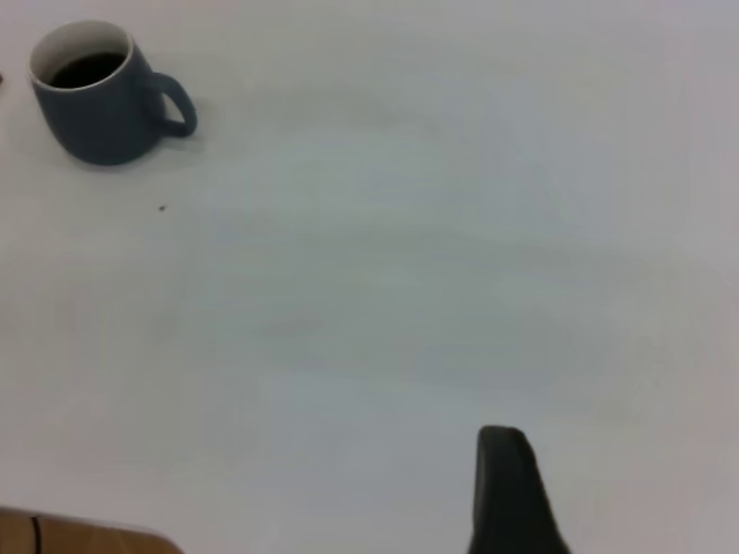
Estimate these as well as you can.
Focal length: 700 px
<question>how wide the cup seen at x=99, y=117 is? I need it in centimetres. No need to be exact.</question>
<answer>Somewhere near 9 cm.</answer>
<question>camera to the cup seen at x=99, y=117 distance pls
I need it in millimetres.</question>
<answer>538 mm, roughly.</answer>
